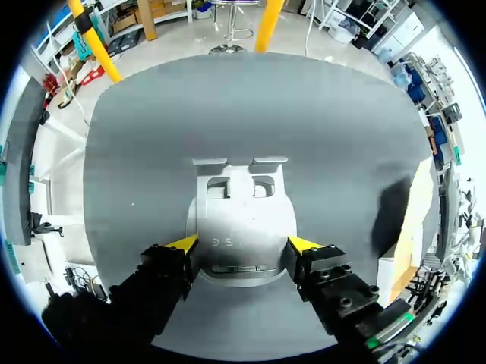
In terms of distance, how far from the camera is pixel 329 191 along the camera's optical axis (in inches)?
8.26

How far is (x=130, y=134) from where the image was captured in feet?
0.607

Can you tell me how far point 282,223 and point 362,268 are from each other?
25.4cm

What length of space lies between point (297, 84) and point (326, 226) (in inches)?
9.47

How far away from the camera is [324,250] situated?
2.68 inches

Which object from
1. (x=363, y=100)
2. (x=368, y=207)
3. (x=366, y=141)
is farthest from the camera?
(x=363, y=100)

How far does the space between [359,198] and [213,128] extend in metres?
0.253

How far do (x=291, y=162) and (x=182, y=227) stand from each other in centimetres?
16.2

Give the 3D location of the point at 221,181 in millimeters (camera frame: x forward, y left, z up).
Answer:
(99, 14, -2)

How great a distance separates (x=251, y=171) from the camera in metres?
0.099

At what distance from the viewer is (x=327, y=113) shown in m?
0.236

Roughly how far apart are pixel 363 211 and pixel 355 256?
3.06 inches

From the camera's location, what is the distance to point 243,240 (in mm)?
89

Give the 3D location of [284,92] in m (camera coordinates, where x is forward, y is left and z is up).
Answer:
(0.230, -0.066, 0.141)

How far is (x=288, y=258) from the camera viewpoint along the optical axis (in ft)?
0.287

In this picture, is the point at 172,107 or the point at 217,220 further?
the point at 172,107

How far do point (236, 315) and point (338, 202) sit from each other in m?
0.222

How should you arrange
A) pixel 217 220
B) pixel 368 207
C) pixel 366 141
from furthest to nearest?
pixel 366 141 → pixel 368 207 → pixel 217 220

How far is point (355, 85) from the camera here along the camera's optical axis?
0.271 metres

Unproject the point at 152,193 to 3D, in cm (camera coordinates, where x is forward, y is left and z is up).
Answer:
(17.8, 11.6, -2.0)

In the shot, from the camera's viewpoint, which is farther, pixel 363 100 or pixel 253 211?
pixel 363 100

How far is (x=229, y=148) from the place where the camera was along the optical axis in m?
0.201

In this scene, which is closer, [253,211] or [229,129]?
[253,211]
